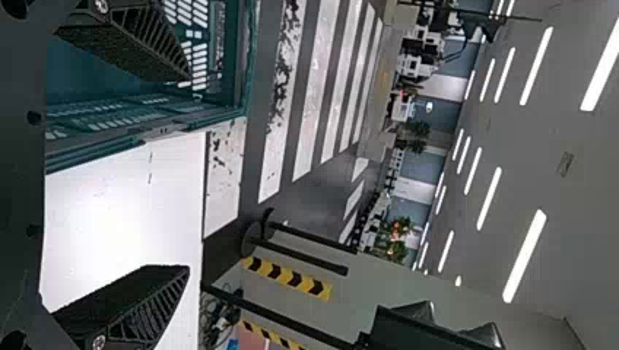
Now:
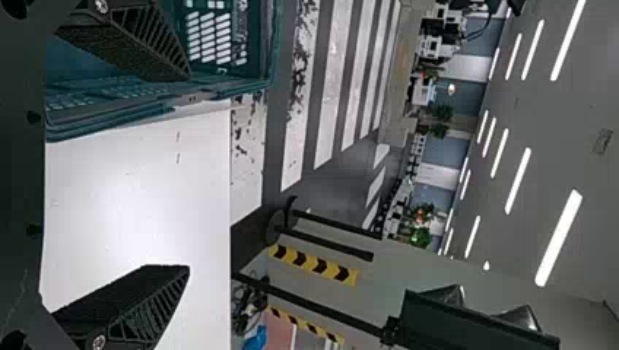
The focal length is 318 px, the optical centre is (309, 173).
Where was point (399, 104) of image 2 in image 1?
[378, 119]
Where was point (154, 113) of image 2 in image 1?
[124, 147]
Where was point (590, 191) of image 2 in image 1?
[554, 212]
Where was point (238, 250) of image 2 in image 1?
[211, 262]
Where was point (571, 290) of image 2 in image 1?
[535, 306]
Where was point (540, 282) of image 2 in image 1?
[507, 298]
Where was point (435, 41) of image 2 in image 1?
[415, 61]
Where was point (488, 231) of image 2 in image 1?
[461, 246]
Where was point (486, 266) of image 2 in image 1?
[458, 281]
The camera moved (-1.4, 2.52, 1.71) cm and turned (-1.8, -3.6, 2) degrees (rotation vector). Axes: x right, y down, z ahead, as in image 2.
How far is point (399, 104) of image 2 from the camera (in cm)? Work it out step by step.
In image 1: (378, 119)
Lens distortion: small
Corrected for the turn = (378, 119) rotated by (1.8, 3.6, -2) degrees = (398, 105)
Disparity in x = 398 - 399 = -1 px, too small to triangulate
Estimated depth: about 666.4 cm
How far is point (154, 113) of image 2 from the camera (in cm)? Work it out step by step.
In image 1: (124, 147)
Lens distortion: small
Corrected for the turn = (124, 147) rotated by (1.8, 3.6, -2) degrees = (148, 144)
Disparity in y = 144 - 113 = 31 px
Pixels from centre = 144 - 173 = -29 px
Depth = (focal length * move down - pixels from centre * move ahead) / disparity = (318 * 2.52 - (-29) * 1.71) / 31 = (801.36 - (-49.59)) / 31 = 850.95 / 31 = 27.5 cm
